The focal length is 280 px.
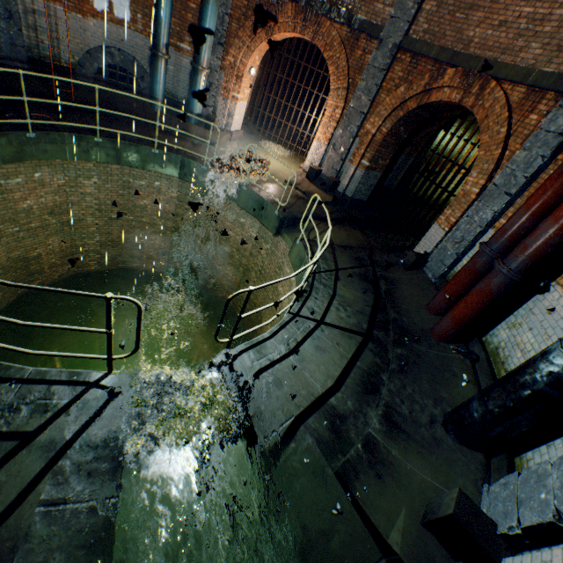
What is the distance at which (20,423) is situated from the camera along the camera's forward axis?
103 inches

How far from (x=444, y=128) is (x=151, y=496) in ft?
42.5

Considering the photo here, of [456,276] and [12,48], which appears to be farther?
[12,48]

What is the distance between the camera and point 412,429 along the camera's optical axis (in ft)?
12.9

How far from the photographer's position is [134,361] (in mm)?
14367

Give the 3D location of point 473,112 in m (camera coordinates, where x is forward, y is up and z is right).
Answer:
(6.98, 4.20, 4.77)

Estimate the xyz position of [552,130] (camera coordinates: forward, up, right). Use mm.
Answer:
(5246, 2812, 5058)

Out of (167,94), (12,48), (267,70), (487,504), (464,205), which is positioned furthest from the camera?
(267,70)

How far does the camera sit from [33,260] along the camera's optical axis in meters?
8.62

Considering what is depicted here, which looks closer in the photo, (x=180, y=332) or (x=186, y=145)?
(x=186, y=145)

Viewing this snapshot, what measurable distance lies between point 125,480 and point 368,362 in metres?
3.70

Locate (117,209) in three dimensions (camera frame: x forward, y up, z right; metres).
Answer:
(9.48, 2.42, -5.53)

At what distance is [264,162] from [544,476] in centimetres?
1180

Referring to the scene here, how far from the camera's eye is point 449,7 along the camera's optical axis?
7.18 meters

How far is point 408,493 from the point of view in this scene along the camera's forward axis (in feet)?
10.6

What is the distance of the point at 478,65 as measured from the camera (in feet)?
22.2

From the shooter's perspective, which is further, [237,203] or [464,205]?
[237,203]

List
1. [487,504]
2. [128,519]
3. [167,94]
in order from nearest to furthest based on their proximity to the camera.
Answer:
[128,519]
[487,504]
[167,94]

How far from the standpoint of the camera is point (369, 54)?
8.63 m

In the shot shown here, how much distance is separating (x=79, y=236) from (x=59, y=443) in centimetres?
872

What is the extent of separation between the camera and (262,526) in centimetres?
285

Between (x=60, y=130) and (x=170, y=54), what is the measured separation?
5.02 meters

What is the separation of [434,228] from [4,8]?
41.4ft
